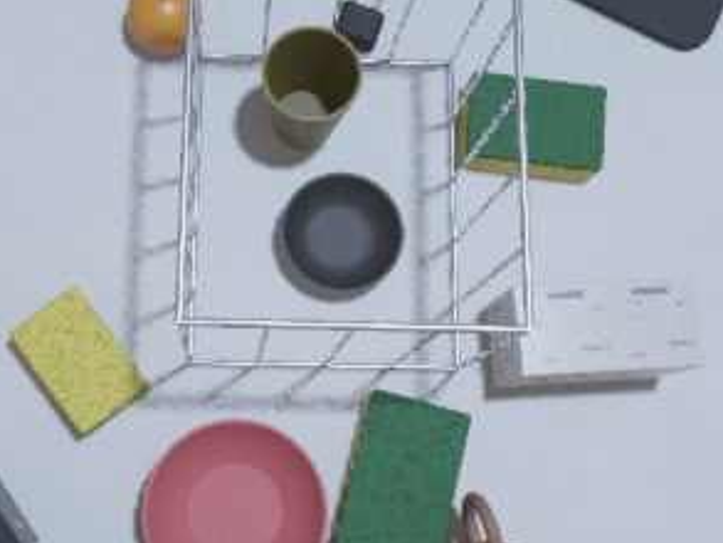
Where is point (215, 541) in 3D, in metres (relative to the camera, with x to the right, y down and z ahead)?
(-0.105, 0.194, 0.784)

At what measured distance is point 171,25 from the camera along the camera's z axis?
2.659 ft

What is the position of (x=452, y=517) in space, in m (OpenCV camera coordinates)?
(0.066, 0.180, 0.813)

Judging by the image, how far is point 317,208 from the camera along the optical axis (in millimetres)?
840

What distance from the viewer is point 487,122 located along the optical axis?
83.8 centimetres

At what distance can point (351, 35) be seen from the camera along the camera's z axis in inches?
33.62

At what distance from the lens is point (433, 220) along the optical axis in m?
0.856

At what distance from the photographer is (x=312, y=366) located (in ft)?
2.676

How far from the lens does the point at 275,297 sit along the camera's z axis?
82.9 centimetres

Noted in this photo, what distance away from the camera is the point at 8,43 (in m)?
0.842

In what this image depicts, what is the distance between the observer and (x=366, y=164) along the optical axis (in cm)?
85.9
